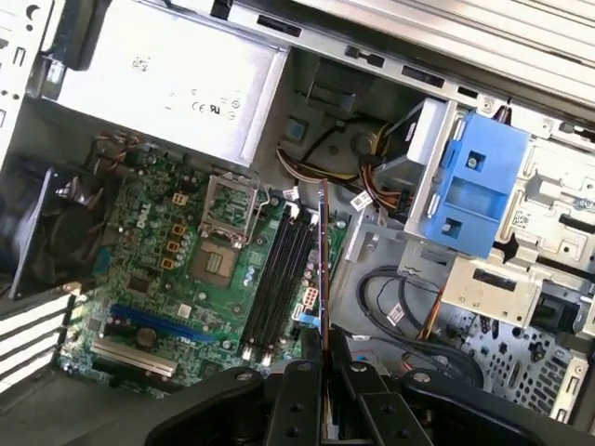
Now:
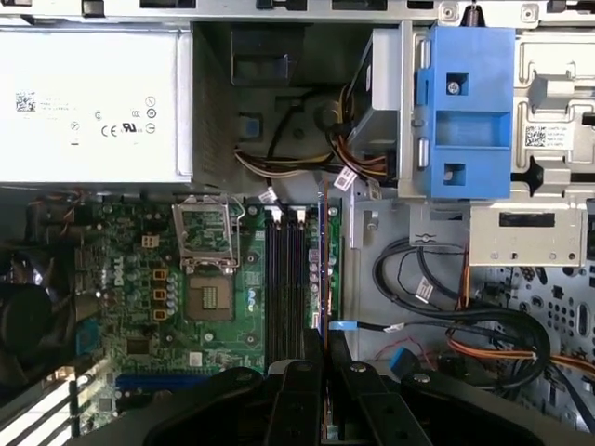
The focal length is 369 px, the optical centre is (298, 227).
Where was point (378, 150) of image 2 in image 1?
[396, 186]
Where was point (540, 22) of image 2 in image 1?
[551, 135]
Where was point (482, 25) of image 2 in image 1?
[508, 123]
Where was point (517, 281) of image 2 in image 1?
[474, 330]
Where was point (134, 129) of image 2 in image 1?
[218, 112]
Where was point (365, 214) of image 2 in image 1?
[368, 235]
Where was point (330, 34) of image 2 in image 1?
[392, 88]
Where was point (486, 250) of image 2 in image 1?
[457, 293]
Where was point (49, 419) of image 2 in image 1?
[43, 323]
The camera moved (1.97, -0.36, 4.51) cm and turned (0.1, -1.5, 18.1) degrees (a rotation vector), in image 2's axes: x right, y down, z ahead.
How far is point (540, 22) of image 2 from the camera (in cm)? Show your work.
Match in image 1: (551, 135)
Lens distortion: small
With the camera's turn undone = (551, 135) rotated by (-0.1, 1.5, -18.1) degrees = (523, 57)
Parallax in y = 57 - 22 = 35 px
Pixels from centre = 57 - 227 = -170 px
Depth = (focal length × move down - pixels from centre × move ahead) / parallax = (369 × (-0.36) - (-170) × 4.51) / 35 = (-132.84 - (-766.7)) / 35 = 633.86 / 35 = 18.1 cm
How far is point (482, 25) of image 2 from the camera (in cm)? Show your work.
Match in image 1: (508, 123)
Lens distortion: small
With the camera's turn undone = (508, 123) rotated by (-0.1, 1.5, -18.1) degrees = (477, 60)
Parallax in y = 60 - 25 = 35 px
Pixels from centre = 60 - 227 = -167 px
Depth = (focal length × move down - pixels from centre × move ahead) / parallax = (369 × (-0.36) - (-167) × 4.51) / 35 = (-132.84 - (-753.17)) / 35 = 620.33 / 35 = 17.7 cm
